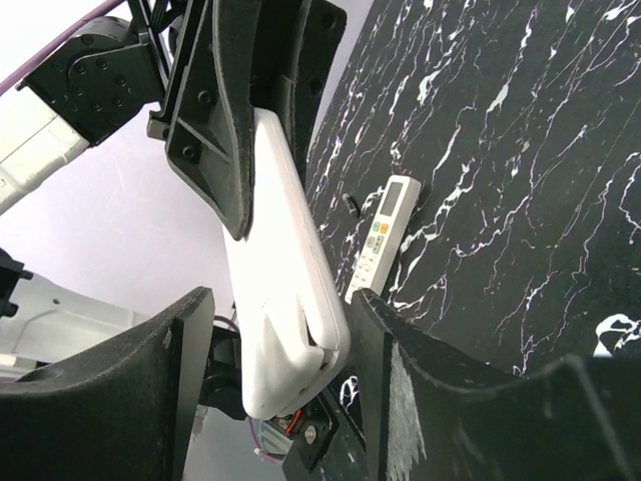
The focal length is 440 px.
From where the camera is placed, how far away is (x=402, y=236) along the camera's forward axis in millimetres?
467

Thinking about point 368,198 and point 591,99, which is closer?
point 591,99

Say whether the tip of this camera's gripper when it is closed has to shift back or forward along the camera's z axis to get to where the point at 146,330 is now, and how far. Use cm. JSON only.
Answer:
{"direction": "back", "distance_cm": 4.7}

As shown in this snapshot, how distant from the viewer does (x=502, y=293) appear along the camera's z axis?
13.43 inches

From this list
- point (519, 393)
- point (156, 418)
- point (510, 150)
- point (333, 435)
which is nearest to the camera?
point (519, 393)

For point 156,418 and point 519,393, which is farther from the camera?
point 156,418

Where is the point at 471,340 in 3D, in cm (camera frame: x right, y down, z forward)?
(12.0, 8.0, 35.2)

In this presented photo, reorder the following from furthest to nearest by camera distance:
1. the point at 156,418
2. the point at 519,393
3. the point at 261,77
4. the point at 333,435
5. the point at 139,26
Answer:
the point at 333,435 → the point at 139,26 → the point at 261,77 → the point at 156,418 → the point at 519,393

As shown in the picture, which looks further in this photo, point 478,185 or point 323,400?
point 323,400

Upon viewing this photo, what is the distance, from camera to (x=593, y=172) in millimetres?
308

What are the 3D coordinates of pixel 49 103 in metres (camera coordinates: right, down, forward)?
(-0.173, -0.087, 0.268)

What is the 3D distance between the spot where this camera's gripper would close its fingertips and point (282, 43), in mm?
136

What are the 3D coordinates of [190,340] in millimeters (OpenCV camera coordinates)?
(-35, 27, 114)

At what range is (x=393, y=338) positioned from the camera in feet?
0.315

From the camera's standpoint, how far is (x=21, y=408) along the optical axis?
0.044 metres

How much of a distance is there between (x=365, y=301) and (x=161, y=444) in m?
0.065

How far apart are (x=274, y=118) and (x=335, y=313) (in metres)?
0.106

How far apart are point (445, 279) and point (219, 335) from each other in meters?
0.271

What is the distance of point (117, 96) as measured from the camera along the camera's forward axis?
0.891ft

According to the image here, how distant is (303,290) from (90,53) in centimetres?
22.2

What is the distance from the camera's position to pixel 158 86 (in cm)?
27.2

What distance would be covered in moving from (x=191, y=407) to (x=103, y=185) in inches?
26.05

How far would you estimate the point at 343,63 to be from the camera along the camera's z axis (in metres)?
0.747

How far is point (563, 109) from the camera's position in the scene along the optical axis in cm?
34.5

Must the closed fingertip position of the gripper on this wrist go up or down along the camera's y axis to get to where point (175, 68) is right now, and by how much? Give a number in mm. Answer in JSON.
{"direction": "up", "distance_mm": 106}

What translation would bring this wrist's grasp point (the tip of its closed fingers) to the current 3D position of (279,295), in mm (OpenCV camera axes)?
(0, 0, 1)

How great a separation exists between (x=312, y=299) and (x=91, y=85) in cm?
22.3
